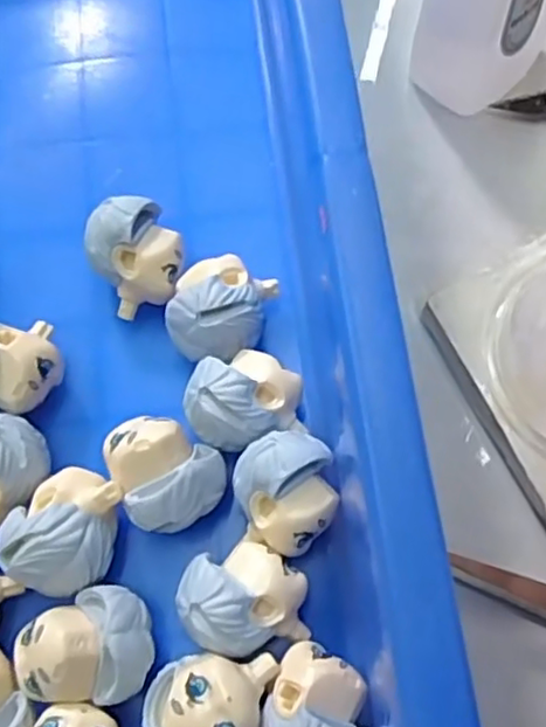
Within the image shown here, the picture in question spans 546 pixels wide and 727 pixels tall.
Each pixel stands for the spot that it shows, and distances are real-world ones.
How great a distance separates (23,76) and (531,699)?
22.2 cm

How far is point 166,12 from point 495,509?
0.594 feet

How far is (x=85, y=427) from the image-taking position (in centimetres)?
18.9

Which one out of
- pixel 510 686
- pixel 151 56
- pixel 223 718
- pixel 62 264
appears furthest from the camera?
pixel 151 56

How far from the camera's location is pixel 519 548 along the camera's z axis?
17.6 cm

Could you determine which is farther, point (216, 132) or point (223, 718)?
point (216, 132)

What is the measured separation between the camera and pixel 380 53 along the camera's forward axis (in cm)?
23.9

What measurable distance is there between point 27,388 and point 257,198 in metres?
0.084

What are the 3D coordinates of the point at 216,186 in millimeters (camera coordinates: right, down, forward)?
(-16, -50, 215)

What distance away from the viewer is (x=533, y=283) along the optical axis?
7.43 inches

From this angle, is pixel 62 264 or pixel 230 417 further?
pixel 62 264

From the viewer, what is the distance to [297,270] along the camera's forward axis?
204 mm

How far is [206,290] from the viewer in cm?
17.5

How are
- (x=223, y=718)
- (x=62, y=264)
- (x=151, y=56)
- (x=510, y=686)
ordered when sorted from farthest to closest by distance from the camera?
(x=151, y=56)
(x=62, y=264)
(x=510, y=686)
(x=223, y=718)

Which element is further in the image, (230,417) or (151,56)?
(151,56)

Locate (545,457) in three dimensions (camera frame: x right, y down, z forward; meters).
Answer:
(0.066, 0.023, 0.173)

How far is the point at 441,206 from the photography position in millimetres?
212

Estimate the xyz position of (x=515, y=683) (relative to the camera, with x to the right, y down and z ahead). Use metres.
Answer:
(0.056, 0.074, 0.163)

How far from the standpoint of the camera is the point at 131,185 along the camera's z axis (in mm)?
215

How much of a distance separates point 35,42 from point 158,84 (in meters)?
0.041

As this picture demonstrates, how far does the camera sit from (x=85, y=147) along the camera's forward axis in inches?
8.62

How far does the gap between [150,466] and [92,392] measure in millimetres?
40

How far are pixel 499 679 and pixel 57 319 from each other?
14.4 cm
